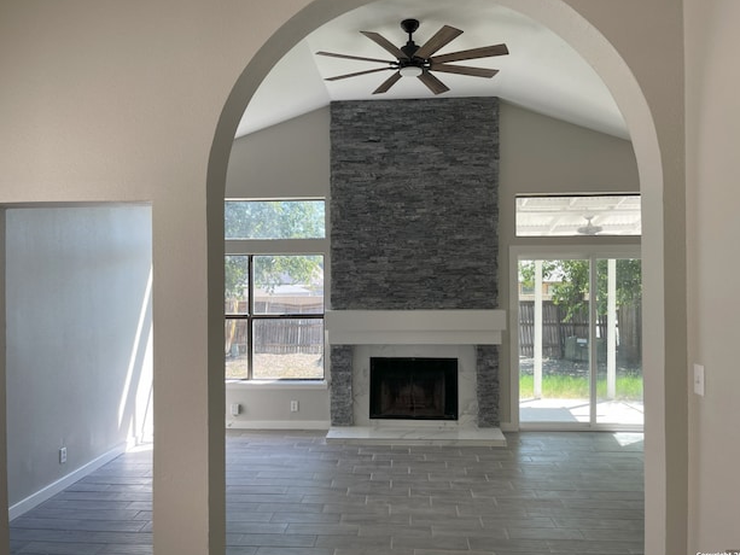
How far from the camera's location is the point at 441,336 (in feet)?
19.9

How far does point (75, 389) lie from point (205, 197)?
3.43 m

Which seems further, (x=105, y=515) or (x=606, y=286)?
(x=606, y=286)

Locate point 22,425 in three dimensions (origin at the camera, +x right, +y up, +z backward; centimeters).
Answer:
(-250, -106, -403)

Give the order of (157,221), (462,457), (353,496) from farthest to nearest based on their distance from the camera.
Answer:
(462,457)
(353,496)
(157,221)

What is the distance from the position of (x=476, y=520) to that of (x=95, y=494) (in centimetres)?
290

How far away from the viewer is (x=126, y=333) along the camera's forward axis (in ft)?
18.2

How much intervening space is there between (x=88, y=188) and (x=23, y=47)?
616 mm

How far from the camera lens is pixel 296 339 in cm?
651

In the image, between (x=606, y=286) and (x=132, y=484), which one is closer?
(x=132, y=484)

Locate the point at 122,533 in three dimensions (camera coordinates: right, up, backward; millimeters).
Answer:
(-1600, -1658, -3623)

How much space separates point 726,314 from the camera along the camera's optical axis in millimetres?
1876

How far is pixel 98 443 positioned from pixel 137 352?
3.26ft

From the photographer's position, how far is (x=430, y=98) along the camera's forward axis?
6235 mm

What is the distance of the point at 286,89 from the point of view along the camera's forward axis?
17.8ft

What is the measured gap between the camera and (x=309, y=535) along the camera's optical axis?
3592mm

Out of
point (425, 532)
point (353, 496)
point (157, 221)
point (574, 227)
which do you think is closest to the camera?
point (157, 221)

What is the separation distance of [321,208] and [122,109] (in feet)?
14.2

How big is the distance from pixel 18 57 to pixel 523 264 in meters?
5.20

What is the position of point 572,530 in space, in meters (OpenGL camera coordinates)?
(1.31, -1.64, -3.65)

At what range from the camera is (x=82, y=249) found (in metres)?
4.88

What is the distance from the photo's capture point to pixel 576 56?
4352 millimetres

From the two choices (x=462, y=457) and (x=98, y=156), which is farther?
(x=462, y=457)
